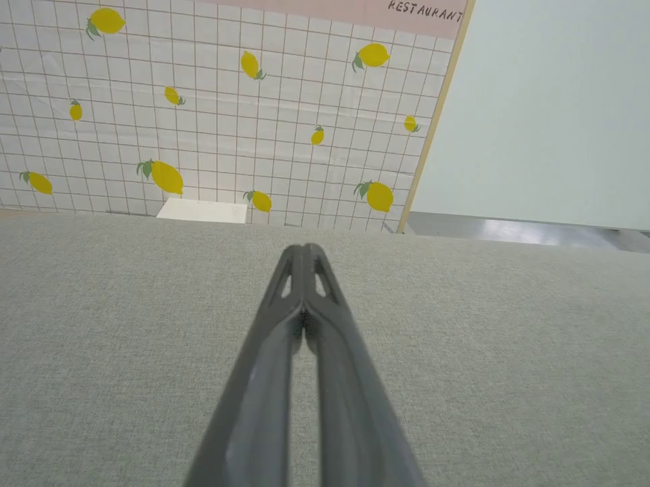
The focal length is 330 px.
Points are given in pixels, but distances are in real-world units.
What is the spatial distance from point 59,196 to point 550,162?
148.5cm

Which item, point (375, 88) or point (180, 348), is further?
point (375, 88)

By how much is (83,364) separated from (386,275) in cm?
27.3

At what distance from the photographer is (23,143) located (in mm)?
718

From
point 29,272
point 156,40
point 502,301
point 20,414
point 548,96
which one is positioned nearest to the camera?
point 20,414

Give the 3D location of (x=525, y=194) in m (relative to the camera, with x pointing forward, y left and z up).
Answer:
(1.197, -0.677, 0.169)

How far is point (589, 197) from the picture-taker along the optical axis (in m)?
1.244

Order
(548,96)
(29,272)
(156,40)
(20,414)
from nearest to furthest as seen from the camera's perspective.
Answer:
(20,414)
(29,272)
(156,40)
(548,96)

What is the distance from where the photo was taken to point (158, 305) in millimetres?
264

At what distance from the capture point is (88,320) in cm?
24.0

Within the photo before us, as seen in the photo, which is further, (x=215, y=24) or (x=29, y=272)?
(x=215, y=24)

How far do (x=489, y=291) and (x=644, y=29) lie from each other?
3.746 ft

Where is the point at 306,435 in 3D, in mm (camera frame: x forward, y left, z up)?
(198, 11, -113)

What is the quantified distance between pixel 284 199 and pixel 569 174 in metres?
0.973

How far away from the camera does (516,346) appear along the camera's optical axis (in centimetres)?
29.5

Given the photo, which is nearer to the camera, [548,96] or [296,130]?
[296,130]

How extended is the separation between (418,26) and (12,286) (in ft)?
2.738

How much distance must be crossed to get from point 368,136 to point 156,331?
72.4 centimetres

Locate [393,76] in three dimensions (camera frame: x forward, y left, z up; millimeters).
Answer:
(771, -156, 385)

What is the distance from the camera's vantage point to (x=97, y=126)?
0.727 m

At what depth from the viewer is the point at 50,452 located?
164 millimetres

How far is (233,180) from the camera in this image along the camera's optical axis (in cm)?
85.2

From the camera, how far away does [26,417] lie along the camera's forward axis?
0.175 meters
